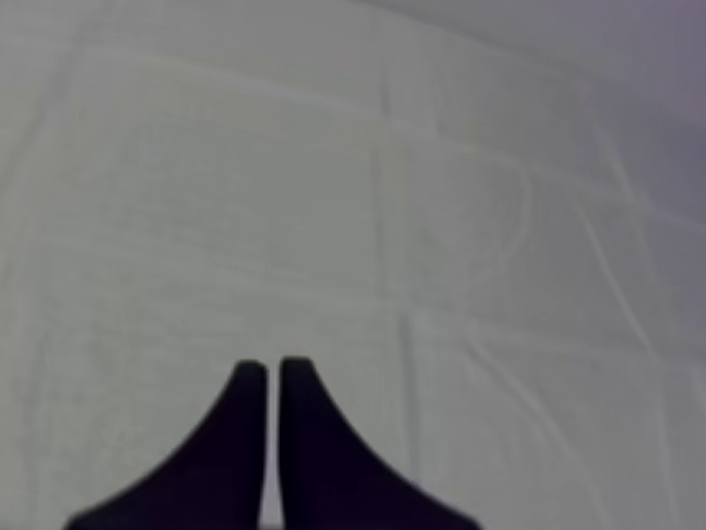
How far back from the lens is the point at (311,251)? Tell me briefly.
Answer: About 36 cm.
If I'm looking through this camera, how far away is the point at (425,181)? Tell me briefly.
Answer: The depth is 44 cm.
What is the distance between the point at (459,371) and the point at (283,106), measured point to point? Tell me briefly.
Answer: About 23 cm, straight-line.
how far away is the point at (459,371) from the camera in this shot
Tell me briefly.
Answer: Roughly 34 cm from the viewpoint.
The point at (614,325) and the point at (613,101): which is further from the camera? Tell me briefly.
Answer: The point at (613,101) is deeper.
Seen from the camera, which is farther off, the point at (283,106) or the point at (701,9)? Tell me briefly.
Answer: The point at (701,9) sits farther back.
